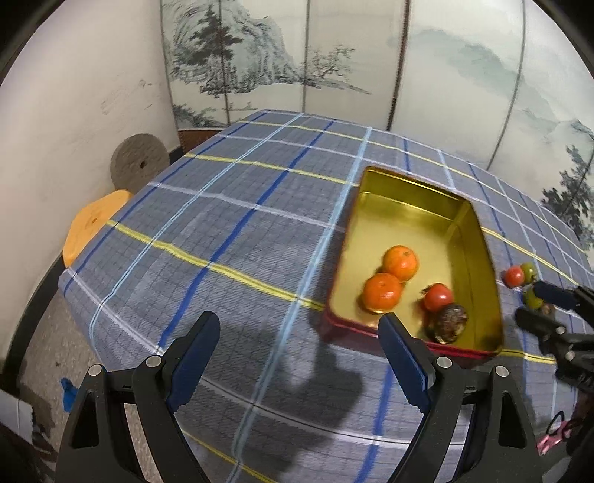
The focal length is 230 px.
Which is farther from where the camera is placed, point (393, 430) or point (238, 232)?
point (238, 232)

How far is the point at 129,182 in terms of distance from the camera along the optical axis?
1129 millimetres

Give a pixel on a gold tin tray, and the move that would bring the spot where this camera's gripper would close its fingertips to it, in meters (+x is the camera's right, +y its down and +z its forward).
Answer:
[479,238], offset (0.234, -0.052, 0.094)

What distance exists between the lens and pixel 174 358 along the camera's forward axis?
0.070m

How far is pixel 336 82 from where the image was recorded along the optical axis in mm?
816

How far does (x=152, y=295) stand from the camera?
208 mm

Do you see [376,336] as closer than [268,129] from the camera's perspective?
Yes

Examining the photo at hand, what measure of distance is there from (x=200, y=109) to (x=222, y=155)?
47.41 inches

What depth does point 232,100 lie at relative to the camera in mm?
1109

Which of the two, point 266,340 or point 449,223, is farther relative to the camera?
point 449,223

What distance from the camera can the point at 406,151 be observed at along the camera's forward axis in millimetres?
463

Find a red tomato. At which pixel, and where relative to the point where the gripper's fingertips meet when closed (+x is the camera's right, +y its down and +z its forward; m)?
[438,296], offset (0.139, 0.010, 0.060)

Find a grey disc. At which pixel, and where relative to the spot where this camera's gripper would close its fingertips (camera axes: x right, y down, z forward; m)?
(139, 165), offset (-1.038, -0.598, 1.029)

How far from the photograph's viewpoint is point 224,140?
45.6 cm

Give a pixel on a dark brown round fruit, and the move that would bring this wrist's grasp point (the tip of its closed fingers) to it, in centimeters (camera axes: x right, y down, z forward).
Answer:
(448, 322), offset (14.1, 3.2, 4.1)

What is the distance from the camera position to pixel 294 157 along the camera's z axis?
40.1cm

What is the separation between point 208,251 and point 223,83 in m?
1.305

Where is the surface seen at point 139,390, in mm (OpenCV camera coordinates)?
(-52, 45, 51)

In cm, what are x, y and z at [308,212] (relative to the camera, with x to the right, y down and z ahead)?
(1.5, -5.2, 29.8)

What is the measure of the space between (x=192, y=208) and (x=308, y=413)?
11.47 inches

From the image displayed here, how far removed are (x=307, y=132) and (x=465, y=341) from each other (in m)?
0.512

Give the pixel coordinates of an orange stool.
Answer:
(93, 223)
